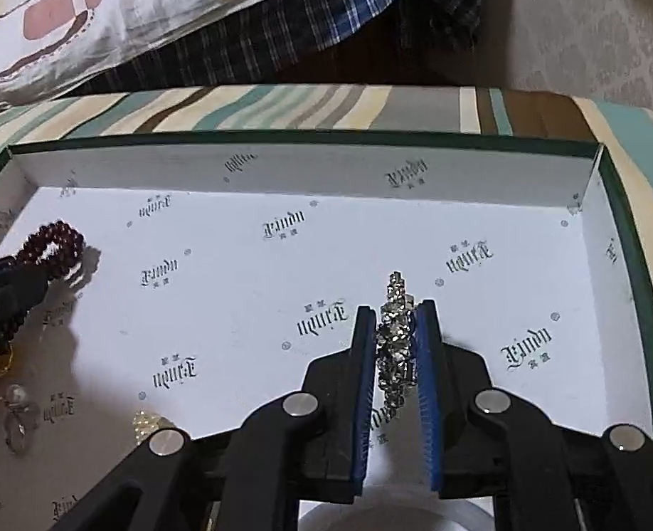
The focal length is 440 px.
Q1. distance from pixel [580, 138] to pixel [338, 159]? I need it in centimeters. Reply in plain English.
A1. In the real scene, pixel [580, 138] and pixel [338, 159] are separated by 13.7 cm, point to point.

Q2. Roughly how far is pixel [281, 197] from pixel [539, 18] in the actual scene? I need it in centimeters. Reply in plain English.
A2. A string stretched from pixel [281, 197] to pixel [539, 18] would measure 70.4 cm.

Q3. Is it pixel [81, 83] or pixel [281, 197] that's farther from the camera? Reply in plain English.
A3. Of pixel [81, 83] and pixel [281, 197], the more remote from the camera is pixel [81, 83].

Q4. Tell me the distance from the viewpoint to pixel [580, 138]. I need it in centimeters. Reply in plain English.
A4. The camera is separated from pixel [580, 138] by 19.9 cm.

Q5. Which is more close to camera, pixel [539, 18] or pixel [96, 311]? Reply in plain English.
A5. Of the two, pixel [539, 18] and pixel [96, 311], the one nearest the camera is pixel [96, 311].

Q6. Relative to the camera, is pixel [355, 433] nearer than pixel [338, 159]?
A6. yes

